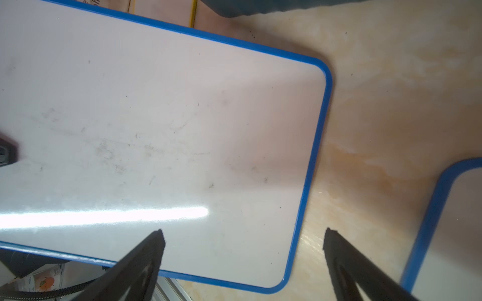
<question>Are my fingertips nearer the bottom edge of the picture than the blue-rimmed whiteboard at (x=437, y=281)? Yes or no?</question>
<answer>No.</answer>
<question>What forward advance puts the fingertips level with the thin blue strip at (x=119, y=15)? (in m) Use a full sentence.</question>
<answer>The axial distance from the jaws to the thin blue strip at (x=119, y=15) is 0.10 m.</answer>
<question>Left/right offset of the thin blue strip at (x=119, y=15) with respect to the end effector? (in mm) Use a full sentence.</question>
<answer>The lateral shift required before the jaws line up with the thin blue strip at (x=119, y=15) is 98 mm left.</answer>
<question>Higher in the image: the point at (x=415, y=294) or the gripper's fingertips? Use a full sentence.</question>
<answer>In the image, the gripper's fingertips appear higher than the point at (x=415, y=294).</answer>
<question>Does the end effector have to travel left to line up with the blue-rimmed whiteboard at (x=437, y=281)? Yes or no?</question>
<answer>No.</answer>
